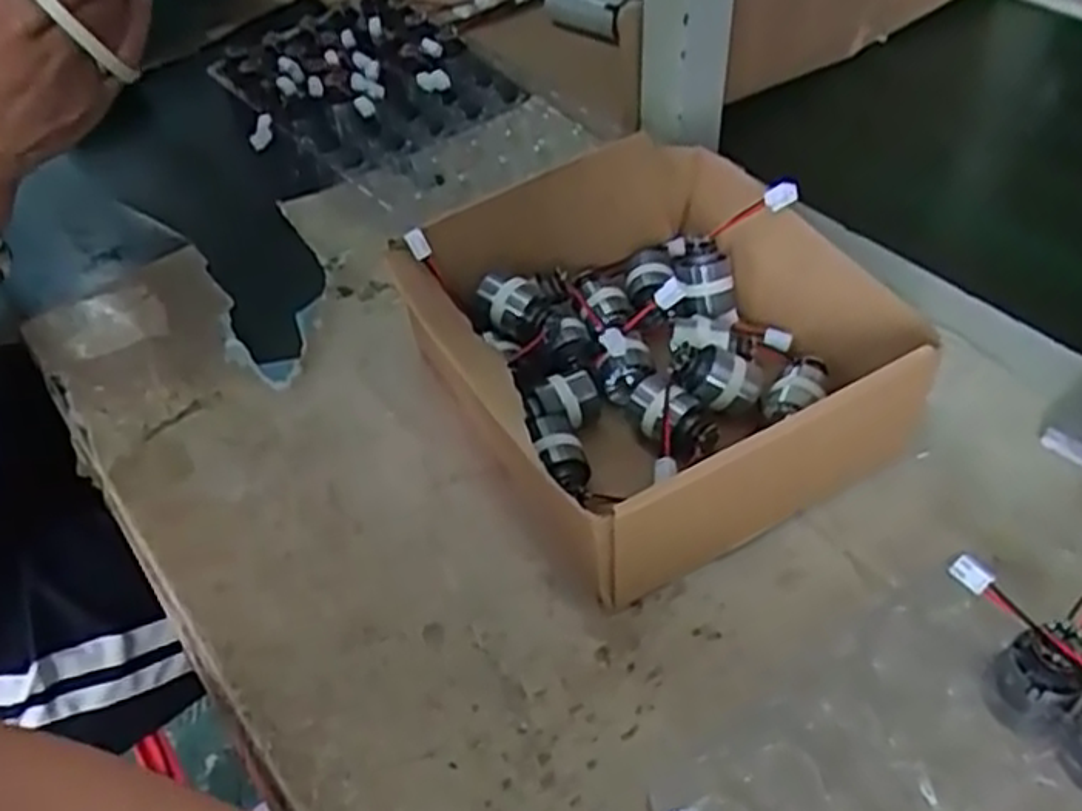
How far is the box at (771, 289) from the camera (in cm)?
48.5
